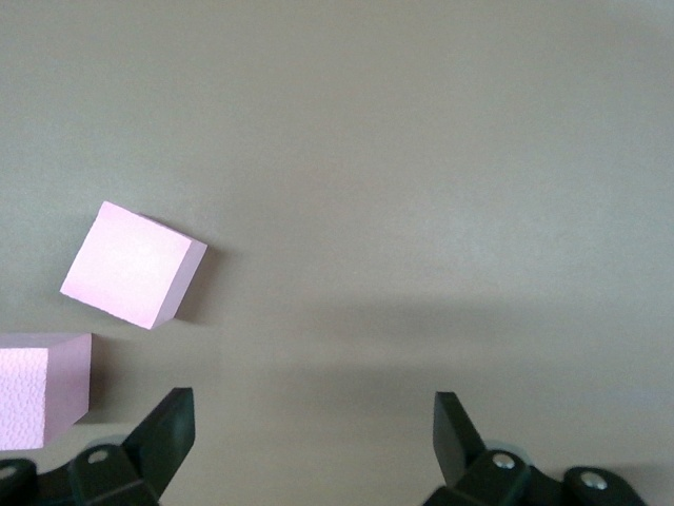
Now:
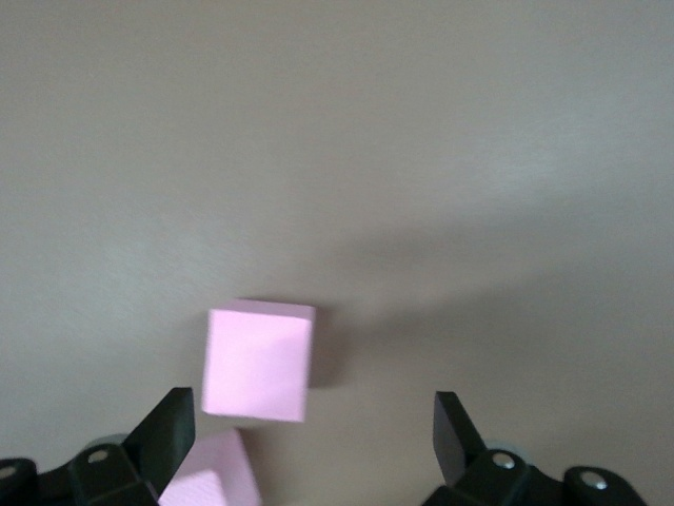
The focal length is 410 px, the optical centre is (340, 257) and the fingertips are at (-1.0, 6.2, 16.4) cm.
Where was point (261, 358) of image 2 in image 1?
[133, 259]
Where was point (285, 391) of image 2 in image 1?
[147, 297]
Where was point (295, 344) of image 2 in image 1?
[172, 259]
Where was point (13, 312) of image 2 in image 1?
out of view
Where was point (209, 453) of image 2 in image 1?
[51, 337]
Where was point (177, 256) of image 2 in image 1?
[92, 155]
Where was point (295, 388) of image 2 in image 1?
[157, 299]
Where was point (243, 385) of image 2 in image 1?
[106, 278]
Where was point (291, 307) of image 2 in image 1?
[184, 234]
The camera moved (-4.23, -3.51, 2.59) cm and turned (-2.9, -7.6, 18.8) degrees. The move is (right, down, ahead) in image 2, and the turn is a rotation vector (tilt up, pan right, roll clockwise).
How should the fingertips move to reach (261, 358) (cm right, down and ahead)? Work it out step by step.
Same point in image 1: (133, 259)
Lens distortion: small
Without the rotation = (133, 259) rotated by (2.9, 7.6, -18.8) degrees = (204, 293)
Disparity in y = 293 - 358 = -65 px
Pixels from centre = 293 - 257 = 36 px
Depth = (focal length * move down - pixels from centre * move ahead) / disparity = (410 * (-3.51) - 36 * 2.59) / (-65) = (-1439.1 - 93.24) / (-65) = -1532.34 / (-65) = 23.6 cm
Right of the camera = (x - centre x) * depth / focal length = (261 - 340) * 23.6 / 410 = -4.5 cm
Down from the camera = (y - centre y) * depth / focal length = (358 - 257) * 23.6 / 410 = 5.8 cm
From the fingertips = (right, down, depth) - fingertips = (-4.5, 5.8, 23.6) - (-1.0, 6.2, 16.4) = (-3.5, -0.4, 7.2) cm
Would closing now pinch that exact spot? no
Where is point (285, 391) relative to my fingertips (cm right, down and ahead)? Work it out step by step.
Same point in image 1: (147, 297)
Lens distortion: small
Without the rotation = (147, 297) rotated by (2.9, 7.6, -18.8) degrees = (228, 323)
Disparity in y = 323 - 391 = -68 px
Pixels from centre = 323 - 257 = 66 px
Depth = (focal length * move down - pixels from centre * move ahead) / disparity = (410 * (-3.51) - 66 * 2.59) / (-68) = (-1439.1 - 170.94) / (-68) = -1610.04 / (-68) = 23.7 cm
Right of the camera = (x - centre x) * depth / focal length = (285 - 340) * 23.7 / 410 = -3.2 cm
Down from the camera = (y - centre y) * depth / focal length = (391 - 257) * 23.7 / 410 = 7.7 cm
From the fingertips = (right, down, depth) - fingertips = (-3.2, 7.7, 23.7) - (-1.0, 6.2, 16.4) = (-2.2, 1.5, 7.3) cm
Would closing now pinch that exact spot? no
